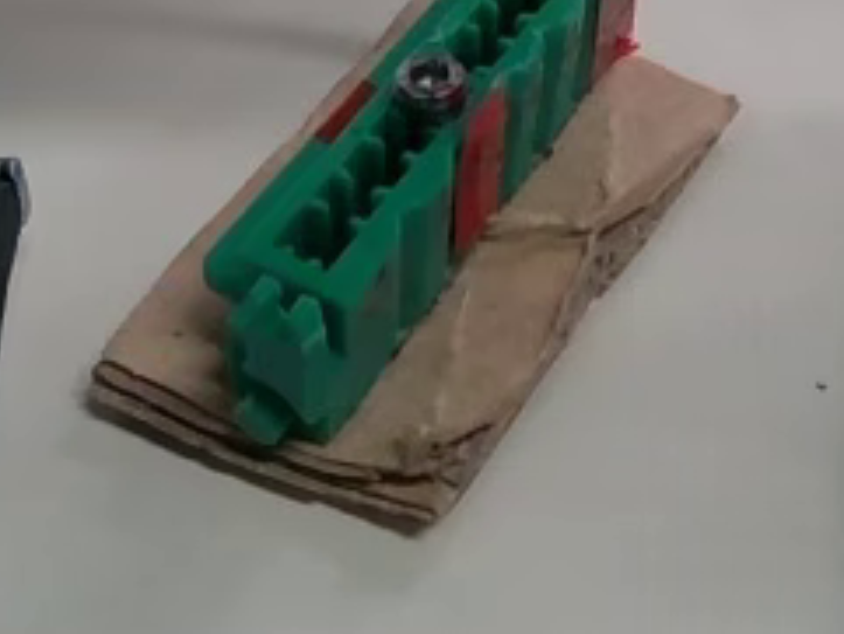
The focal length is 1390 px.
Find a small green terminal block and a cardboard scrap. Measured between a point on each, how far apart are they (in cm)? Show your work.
Small green terminal block: pixel (351, 243), depth ≈ 9.2 cm
Cardboard scrap: pixel (639, 138), depth ≈ 11.4 cm
Difference across the image ≈ 2.4 cm
Depth difference = 11.4 - 9.2 = 2.2 cm
Total distance = √(difference across the image² + depth difference²) = √(2.4² + 2.2²) = 3.3 cm
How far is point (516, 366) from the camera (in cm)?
9.9
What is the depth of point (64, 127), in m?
0.117
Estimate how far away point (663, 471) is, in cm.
9.6
